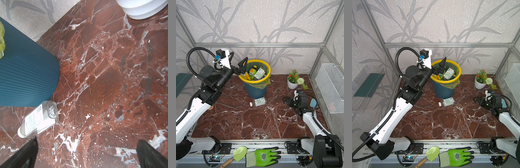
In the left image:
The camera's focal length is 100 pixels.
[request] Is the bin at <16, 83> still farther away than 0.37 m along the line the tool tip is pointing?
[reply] no
